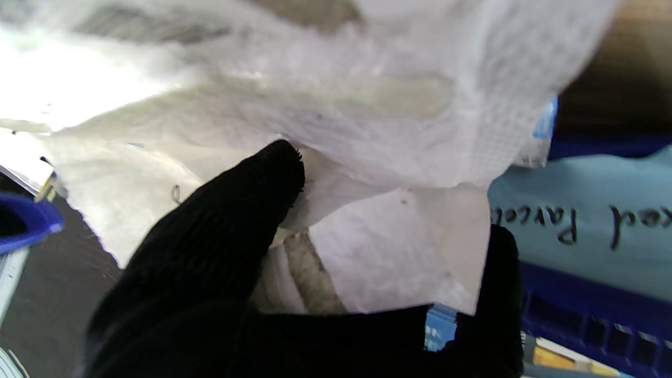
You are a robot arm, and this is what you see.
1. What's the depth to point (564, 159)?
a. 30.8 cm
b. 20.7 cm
b.
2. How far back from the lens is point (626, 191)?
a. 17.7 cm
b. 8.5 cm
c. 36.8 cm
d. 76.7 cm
a.
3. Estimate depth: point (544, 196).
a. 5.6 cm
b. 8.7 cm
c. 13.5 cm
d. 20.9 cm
d.
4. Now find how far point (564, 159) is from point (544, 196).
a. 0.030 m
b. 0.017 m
a.
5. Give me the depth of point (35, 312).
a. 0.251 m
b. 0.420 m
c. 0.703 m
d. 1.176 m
c.
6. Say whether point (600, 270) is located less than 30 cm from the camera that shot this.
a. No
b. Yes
b.
